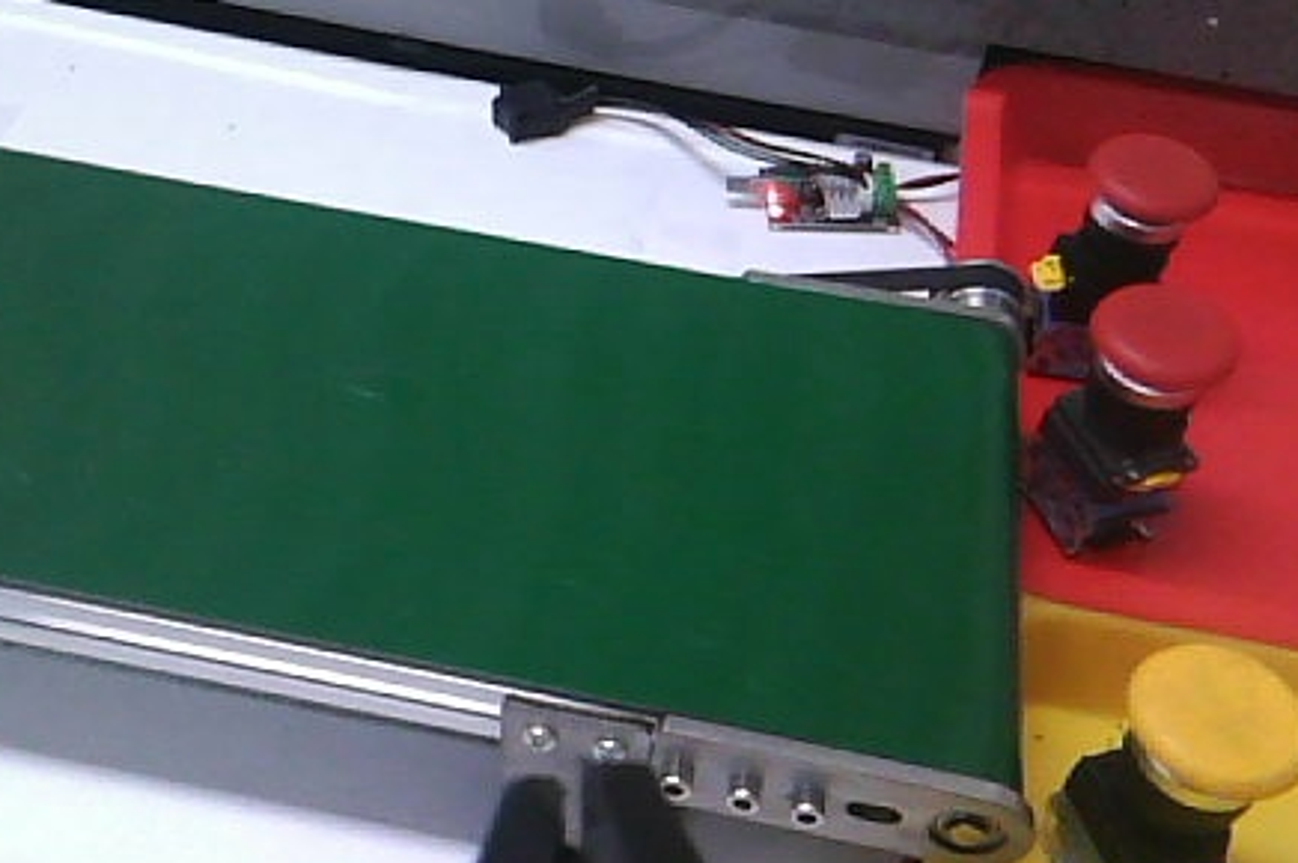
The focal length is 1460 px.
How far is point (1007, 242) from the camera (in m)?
0.522
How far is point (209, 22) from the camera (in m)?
0.610
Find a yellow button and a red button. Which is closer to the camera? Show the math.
Yellow button: pixel (1213, 715), depth ≈ 30.8 cm
Red button: pixel (1153, 177), depth ≈ 42.8 cm
Comparison: 30.8 < 42.8
Closer to the camera: yellow button
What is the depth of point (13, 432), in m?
0.356
